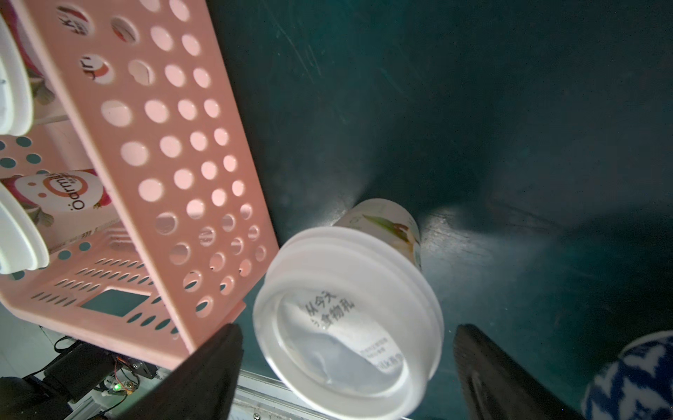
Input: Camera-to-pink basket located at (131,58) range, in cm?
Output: 9.1 cm
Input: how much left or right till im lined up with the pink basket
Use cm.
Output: 8.2 cm left
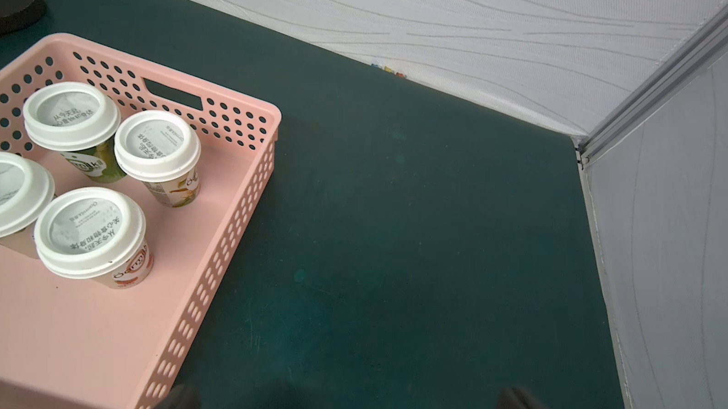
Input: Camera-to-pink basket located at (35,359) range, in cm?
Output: 26.4 cm
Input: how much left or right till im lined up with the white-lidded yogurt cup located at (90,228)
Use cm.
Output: 20.7 cm left
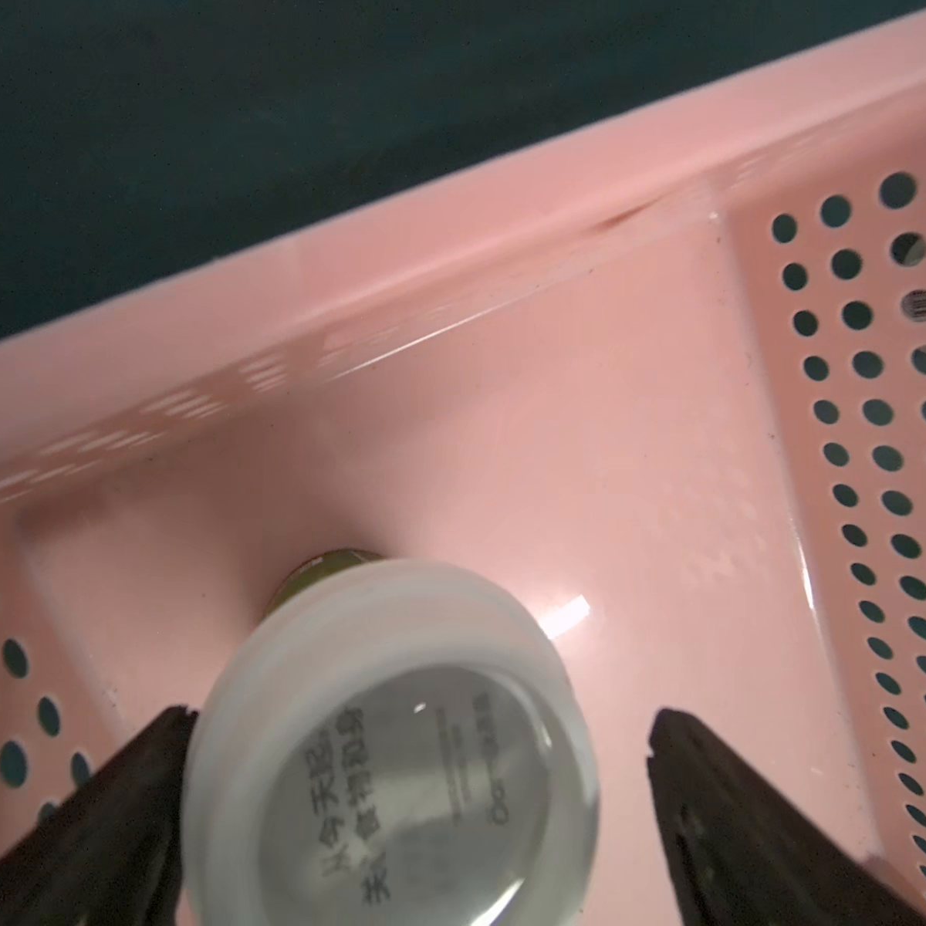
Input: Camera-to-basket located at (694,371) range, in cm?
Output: 17.3 cm
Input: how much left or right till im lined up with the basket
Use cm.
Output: 8.9 cm right
